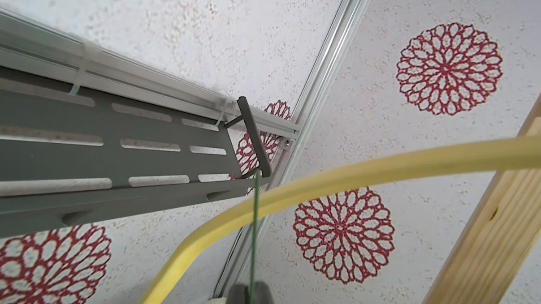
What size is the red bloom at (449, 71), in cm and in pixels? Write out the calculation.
Real span ≈ 16.4 cm
Opposite edges: (436, 26), (461, 111)
Span in pixels = √((461 − 436)² + (111 − 26)²) = 89 px
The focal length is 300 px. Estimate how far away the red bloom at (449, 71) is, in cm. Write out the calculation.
Distance from the camera = focal length × real span ÷ span in pixels = 300 × 16.4 ÷ 89 = 55.3 cm
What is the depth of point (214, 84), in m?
0.417
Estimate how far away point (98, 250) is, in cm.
36.9
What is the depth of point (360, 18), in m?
0.656
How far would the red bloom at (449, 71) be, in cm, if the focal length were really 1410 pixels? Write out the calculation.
Distance from the camera = focal length × real span ÷ span in pixels = 1410 × 16.4 ÷ 89 = 259.8 cm
